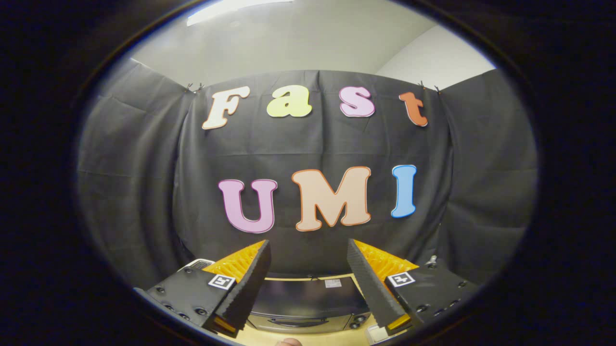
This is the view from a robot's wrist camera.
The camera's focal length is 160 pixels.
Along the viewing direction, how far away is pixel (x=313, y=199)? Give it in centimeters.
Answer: Roughly 71 centimeters from the viewpoint.
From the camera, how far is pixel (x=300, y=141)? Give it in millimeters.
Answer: Somewhere near 748 millimeters.
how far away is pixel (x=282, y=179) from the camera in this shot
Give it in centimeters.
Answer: Around 72 centimeters.
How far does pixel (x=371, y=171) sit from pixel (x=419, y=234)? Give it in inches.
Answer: It comes to 21 inches.
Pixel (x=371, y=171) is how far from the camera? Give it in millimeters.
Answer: 740 millimeters.
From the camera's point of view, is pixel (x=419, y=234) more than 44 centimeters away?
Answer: yes
